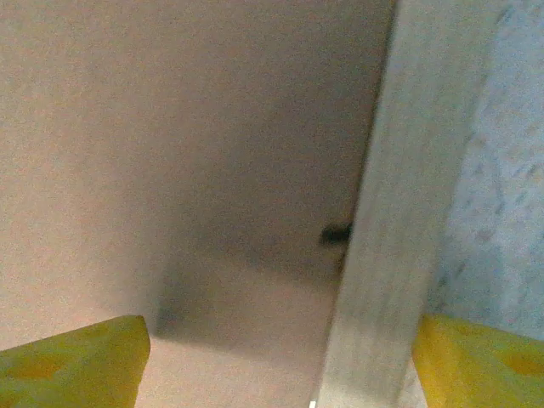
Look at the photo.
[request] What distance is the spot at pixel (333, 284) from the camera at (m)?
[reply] 0.099 m
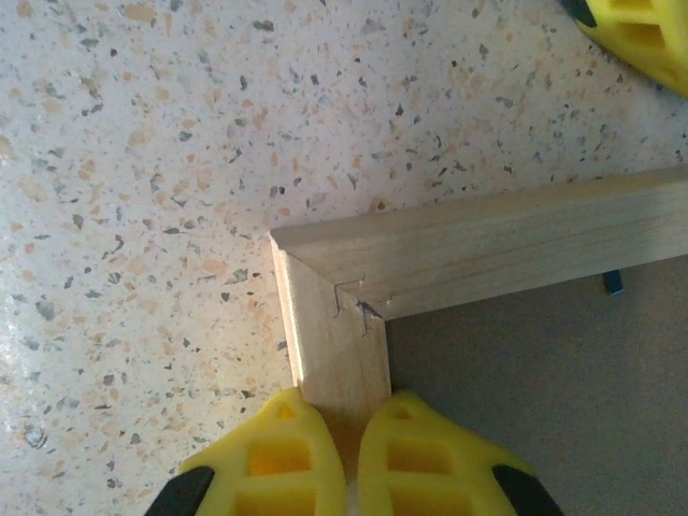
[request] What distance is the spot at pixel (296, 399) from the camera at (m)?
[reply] 0.089 m
